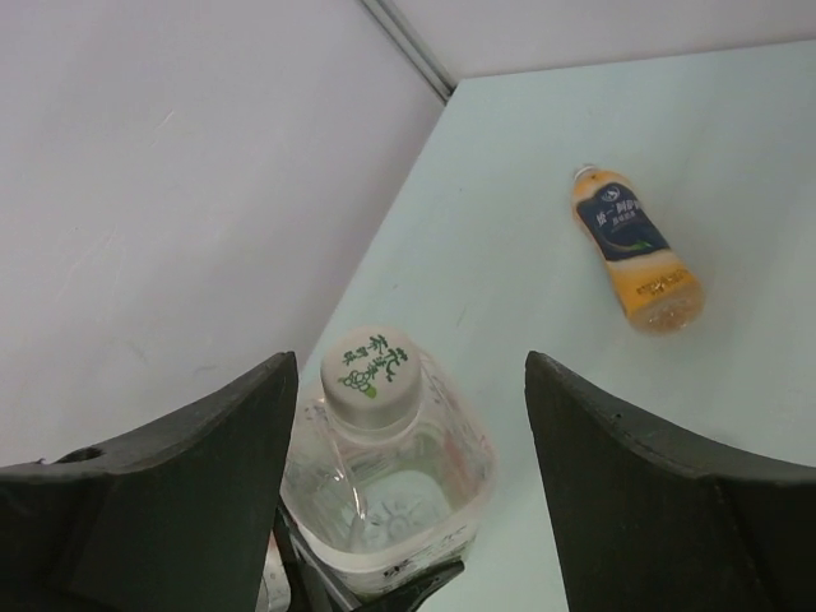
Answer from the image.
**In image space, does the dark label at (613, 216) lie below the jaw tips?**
no

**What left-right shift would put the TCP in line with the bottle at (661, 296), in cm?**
right 21.0 cm

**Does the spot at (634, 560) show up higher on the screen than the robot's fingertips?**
no

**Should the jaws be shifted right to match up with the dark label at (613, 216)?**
yes

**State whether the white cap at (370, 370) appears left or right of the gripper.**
left

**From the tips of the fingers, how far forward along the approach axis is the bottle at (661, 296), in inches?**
7.5 in

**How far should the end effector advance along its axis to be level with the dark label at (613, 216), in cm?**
29.5 cm

